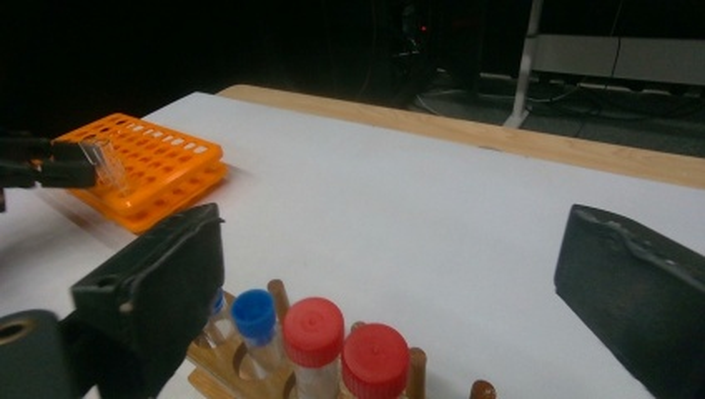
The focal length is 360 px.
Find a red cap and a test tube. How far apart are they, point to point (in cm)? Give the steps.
Red cap: at (315, 325), depth ≈ 11.8 cm
Test tube: at (253, 305), depth ≈ 13.8 cm
Gap across the image ≈ 2.6 cm
Depth gap = 13.8 - 11.8 = 2.0 cm
Total distance = √(gap across the image² + depth gap²) = √(2.6² + 2.0²) = 3.3 cm
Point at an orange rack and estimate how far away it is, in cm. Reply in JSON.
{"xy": [172, 168], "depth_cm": 38.2}
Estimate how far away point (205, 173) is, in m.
0.411
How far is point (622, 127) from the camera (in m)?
1.576
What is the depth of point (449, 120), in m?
0.534
